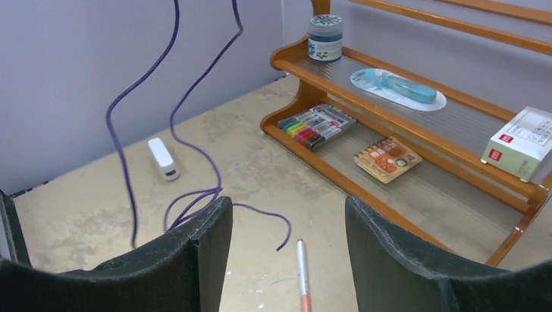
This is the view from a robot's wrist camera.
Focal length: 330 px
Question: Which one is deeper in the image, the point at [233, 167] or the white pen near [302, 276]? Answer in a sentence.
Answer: For the white pen near [302, 276] versus the point at [233, 167], the deeper object is the point at [233, 167].

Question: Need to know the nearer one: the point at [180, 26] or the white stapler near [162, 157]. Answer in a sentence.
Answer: Out of the point at [180, 26] and the white stapler near [162, 157], closest to the camera is the white stapler near [162, 157].

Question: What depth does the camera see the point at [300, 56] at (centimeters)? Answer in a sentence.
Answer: In camera coordinates, the point at [300, 56] has a depth of 65.3 cm.

